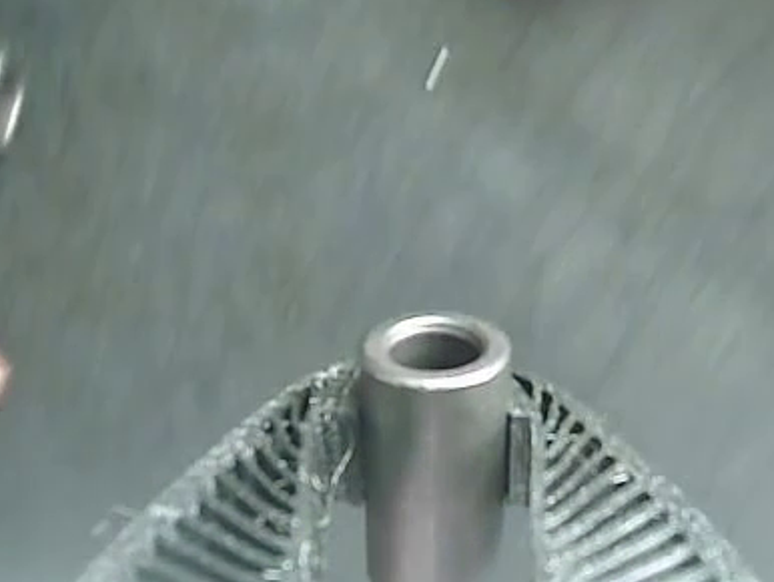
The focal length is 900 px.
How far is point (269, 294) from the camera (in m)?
0.174
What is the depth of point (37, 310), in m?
0.163
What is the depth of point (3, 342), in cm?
16.1
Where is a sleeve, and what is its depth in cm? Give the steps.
Pixel: (428, 472)
Edges: (357, 465), (508, 465)
Span in the image = 508 - 357 = 151 px
True span ~ 2.0 cm
Depth = focal length * true span / span in the image = 900 * 2.0 / 151 = 11.9 cm
